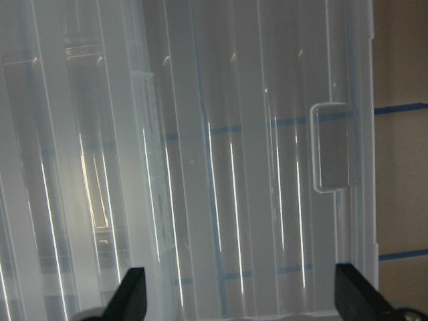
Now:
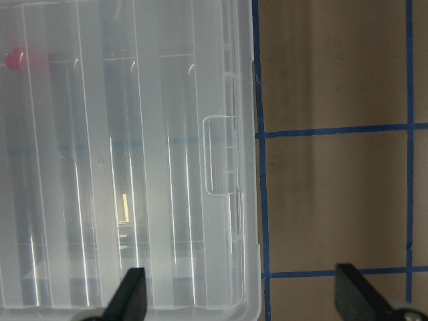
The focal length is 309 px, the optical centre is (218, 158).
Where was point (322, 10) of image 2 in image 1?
out of view
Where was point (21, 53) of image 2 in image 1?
out of view
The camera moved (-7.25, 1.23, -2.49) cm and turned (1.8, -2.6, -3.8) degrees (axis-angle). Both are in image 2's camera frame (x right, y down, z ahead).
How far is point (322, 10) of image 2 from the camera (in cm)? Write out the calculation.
In image 1: out of view, so can't triangulate
Estimated depth ≈ 48.1 cm
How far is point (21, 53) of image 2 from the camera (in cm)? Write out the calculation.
In image 1: out of view, so can't triangulate
Estimated depth ≈ 40.2 cm
